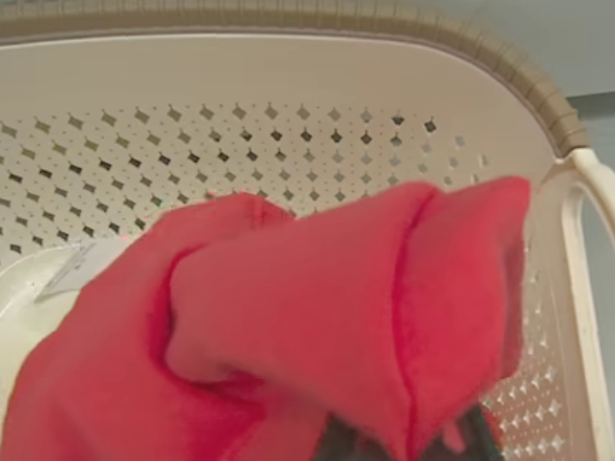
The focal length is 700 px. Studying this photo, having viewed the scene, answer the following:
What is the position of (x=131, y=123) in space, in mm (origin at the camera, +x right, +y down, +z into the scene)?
(-65, -39, 276)

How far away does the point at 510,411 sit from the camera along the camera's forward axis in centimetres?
25.9

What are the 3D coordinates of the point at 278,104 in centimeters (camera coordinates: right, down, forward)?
(-1.0, -4.6, 26.7)

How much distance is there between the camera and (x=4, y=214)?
0.310 metres

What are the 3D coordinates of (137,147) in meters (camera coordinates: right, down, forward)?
(-0.066, -0.032, 0.288)

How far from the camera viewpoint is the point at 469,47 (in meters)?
0.224

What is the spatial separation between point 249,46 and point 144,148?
7.1 cm

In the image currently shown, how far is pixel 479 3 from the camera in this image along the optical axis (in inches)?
10.38

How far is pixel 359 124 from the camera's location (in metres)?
0.269

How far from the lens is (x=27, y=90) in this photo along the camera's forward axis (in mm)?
254

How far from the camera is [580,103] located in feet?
1.233

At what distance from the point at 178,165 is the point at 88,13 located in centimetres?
7.9

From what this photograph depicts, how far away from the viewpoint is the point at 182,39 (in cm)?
24.0

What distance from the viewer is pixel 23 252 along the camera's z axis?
0.333 m

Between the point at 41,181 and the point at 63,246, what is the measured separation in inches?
1.89
